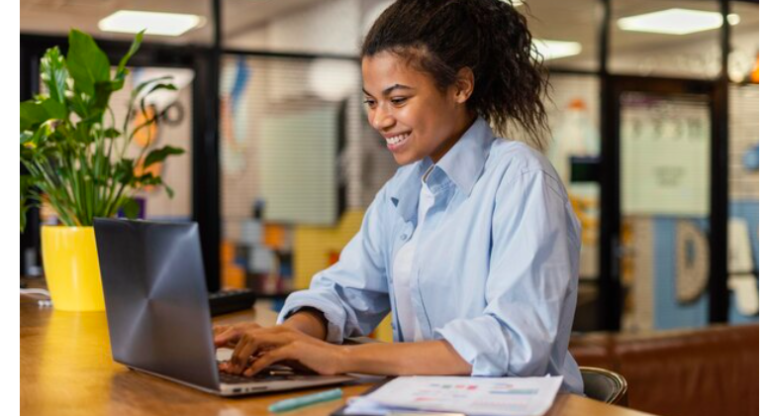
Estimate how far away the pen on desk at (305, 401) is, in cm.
129.6
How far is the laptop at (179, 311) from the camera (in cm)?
140.6
